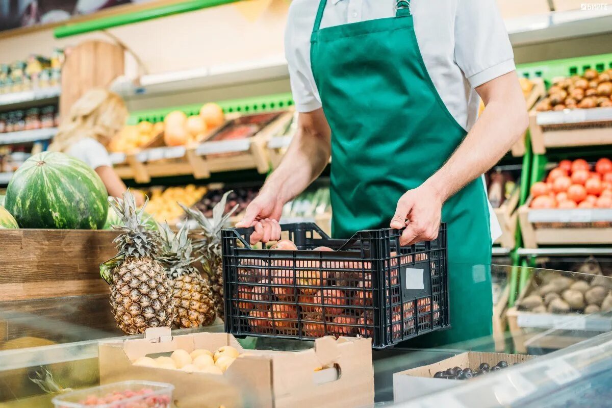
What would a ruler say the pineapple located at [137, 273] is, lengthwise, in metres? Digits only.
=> 0.33
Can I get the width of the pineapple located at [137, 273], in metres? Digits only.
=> 0.15
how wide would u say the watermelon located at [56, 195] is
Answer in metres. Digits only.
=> 0.27
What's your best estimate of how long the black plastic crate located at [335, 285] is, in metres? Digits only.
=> 0.47
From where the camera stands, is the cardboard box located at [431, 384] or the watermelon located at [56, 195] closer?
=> cardboard box
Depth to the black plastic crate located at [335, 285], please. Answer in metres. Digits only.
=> 2.12
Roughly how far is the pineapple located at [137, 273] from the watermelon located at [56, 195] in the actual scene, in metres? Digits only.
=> 0.44
